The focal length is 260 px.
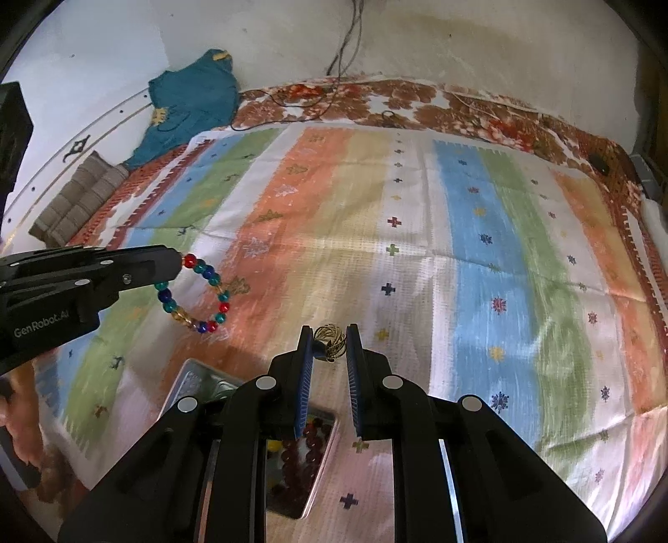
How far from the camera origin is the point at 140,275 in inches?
3.95

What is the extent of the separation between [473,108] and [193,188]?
0.81 metres

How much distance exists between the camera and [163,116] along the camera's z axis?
66.9cm

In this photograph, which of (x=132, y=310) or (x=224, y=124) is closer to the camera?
(x=132, y=310)

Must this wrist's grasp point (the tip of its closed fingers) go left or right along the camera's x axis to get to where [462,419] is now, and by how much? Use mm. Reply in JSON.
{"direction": "right", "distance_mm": 37}

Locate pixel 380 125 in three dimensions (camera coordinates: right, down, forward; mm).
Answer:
(125, -391, 590)

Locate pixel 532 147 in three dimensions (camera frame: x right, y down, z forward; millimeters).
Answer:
(575, -361, 505)

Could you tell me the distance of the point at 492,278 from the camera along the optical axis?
28.4cm

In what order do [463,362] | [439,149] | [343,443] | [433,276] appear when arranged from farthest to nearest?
[439,149] > [433,276] > [463,362] > [343,443]

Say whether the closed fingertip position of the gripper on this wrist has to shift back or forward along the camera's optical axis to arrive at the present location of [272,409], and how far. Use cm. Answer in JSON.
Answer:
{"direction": "back", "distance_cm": 5.9}

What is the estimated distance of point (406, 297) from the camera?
0.28 metres

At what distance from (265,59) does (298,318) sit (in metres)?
1.01

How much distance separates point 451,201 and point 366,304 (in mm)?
237

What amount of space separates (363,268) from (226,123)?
726 mm

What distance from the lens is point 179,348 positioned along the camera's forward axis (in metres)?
0.26

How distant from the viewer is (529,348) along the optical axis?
0.739 ft

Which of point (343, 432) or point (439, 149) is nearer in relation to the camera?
point (343, 432)

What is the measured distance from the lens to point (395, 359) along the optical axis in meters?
0.24

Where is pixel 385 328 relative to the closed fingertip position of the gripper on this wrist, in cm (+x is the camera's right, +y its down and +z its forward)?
(5.4, 2.2, 13.5)

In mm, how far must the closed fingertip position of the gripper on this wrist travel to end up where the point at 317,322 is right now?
151

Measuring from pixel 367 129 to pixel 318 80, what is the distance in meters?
0.42

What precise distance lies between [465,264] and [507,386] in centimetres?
16.2

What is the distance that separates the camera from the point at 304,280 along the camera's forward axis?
31.2 centimetres

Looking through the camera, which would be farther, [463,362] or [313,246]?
[313,246]

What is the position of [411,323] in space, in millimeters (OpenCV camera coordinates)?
(83, 54, 262)

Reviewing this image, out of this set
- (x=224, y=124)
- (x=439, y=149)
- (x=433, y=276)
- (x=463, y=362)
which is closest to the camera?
(x=463, y=362)

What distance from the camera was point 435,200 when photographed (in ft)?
1.25
